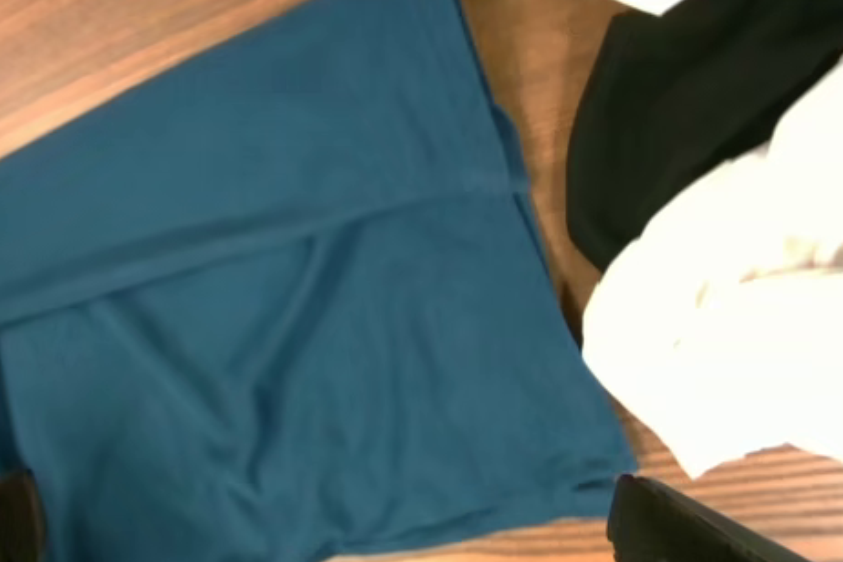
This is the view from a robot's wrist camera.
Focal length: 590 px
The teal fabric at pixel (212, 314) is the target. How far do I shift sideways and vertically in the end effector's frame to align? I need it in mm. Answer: left by 89 and down by 117
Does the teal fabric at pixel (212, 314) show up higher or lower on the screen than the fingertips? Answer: higher
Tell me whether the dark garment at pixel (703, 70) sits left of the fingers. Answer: no
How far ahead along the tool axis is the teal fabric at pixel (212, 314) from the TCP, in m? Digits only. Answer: 0.290
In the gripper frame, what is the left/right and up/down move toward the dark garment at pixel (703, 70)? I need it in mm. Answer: right by 162 and up by 50
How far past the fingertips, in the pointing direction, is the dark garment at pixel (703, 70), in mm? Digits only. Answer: 209
